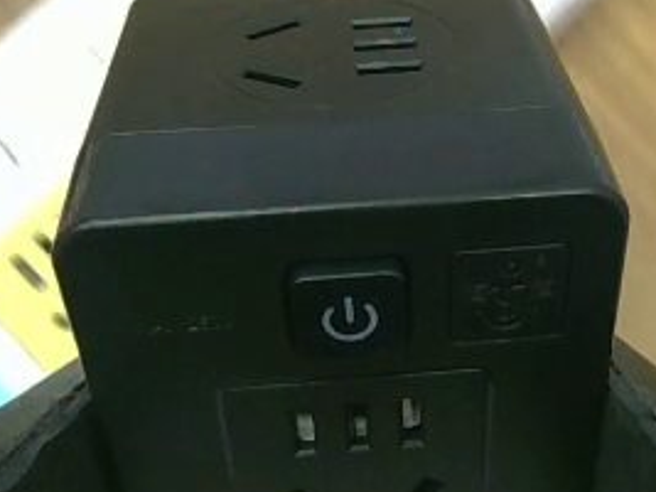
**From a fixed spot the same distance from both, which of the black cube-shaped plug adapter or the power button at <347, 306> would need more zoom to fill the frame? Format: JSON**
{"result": "the power button"}

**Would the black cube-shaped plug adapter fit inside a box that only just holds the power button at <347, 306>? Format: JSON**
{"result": "no"}

